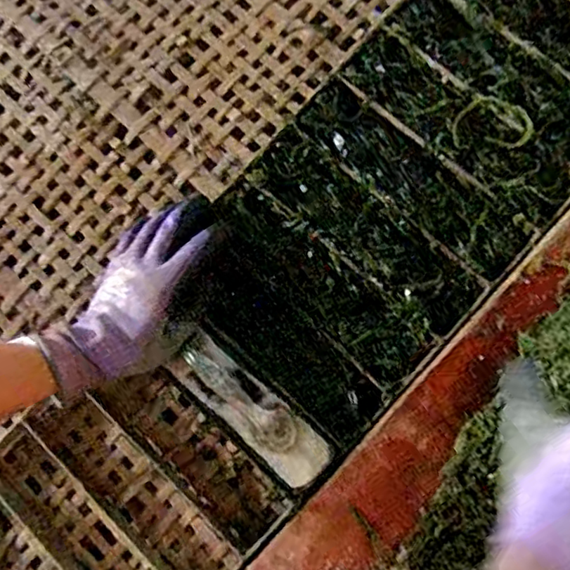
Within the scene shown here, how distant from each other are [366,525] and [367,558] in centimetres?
2.4

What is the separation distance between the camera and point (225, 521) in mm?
462

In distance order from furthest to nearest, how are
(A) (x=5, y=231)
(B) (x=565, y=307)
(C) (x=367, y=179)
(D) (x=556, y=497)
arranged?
(A) (x=5, y=231) > (C) (x=367, y=179) > (B) (x=565, y=307) > (D) (x=556, y=497)

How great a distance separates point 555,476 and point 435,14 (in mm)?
405

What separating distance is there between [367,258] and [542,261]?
0.138m

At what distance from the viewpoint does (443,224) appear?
463mm

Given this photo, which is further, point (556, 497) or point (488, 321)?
point (488, 321)

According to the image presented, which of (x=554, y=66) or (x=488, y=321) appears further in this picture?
(x=554, y=66)

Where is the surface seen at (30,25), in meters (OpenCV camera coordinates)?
(-0.257, -0.261, 0.583)

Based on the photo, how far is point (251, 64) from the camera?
548 millimetres

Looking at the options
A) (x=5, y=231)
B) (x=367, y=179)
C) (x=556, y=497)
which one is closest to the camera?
(x=556, y=497)

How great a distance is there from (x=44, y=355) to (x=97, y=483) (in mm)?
136

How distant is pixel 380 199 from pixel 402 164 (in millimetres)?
36

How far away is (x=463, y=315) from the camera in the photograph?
1.457 ft

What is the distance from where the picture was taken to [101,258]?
52.8 centimetres

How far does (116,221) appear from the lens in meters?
0.532

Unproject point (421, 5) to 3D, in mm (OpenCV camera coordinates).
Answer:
(122, -247, 507)

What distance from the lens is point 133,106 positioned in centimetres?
54.5

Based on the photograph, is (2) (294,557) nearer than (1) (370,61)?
Yes

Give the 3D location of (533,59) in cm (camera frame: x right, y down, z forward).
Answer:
(21.4, -19.3, 48.5)

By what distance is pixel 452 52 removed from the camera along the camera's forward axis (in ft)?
1.626

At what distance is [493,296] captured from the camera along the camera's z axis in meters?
0.439

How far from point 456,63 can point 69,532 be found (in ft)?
1.766
